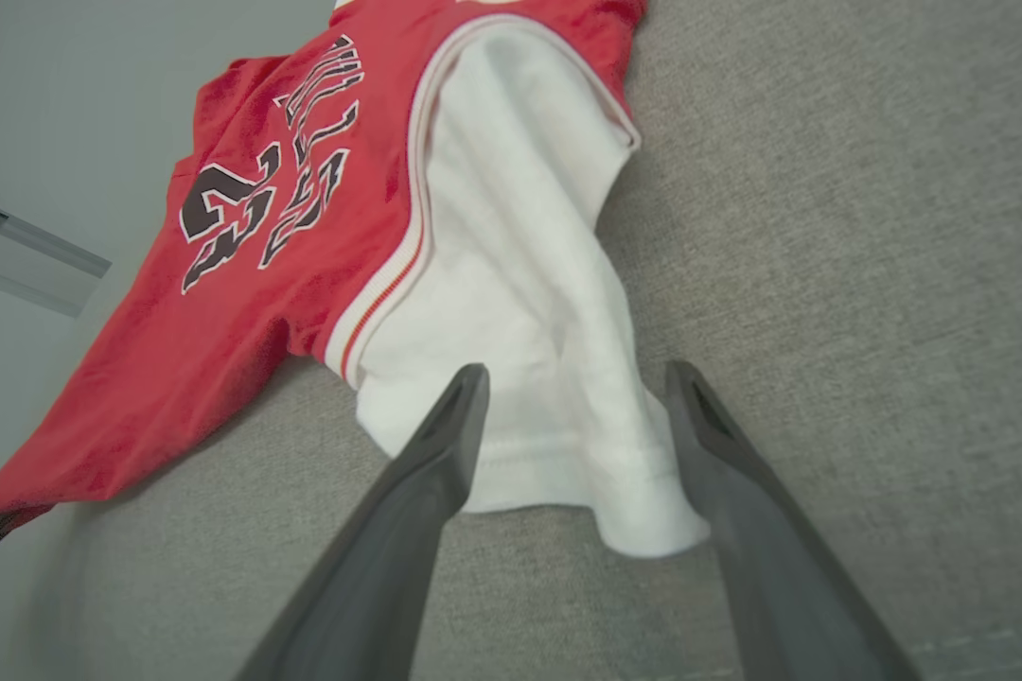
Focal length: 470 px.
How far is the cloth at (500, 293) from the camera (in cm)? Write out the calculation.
Real size ≈ 11.0 cm
Endpoints: (460, 57), (536, 504)
Size in pixels = √((536 − 460)² + (504 − 57)²) = 453 px
Distance = focal length × real size ÷ size in pixels = 470 × 11.0 ÷ 453 = 11.4 cm
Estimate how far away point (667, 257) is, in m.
0.119
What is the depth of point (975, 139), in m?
0.092
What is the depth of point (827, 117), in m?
0.108
